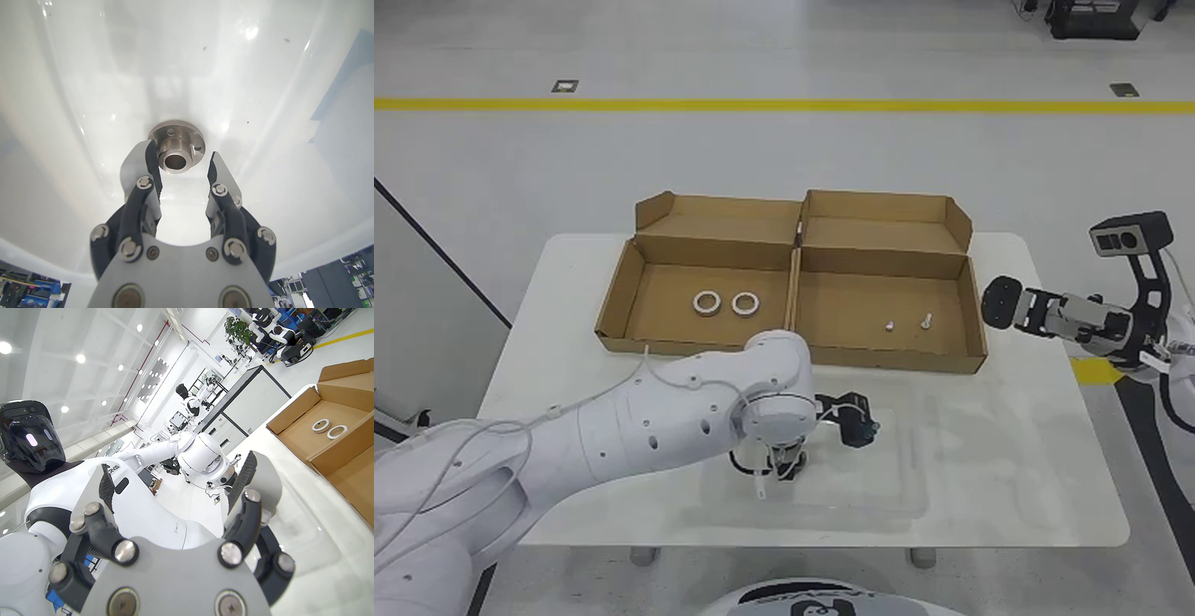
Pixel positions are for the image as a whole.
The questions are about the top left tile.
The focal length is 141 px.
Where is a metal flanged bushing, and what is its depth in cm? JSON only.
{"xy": [177, 148], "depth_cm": 12.1}
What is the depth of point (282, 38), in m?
0.08
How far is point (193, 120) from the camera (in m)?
0.12
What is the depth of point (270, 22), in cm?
7.7
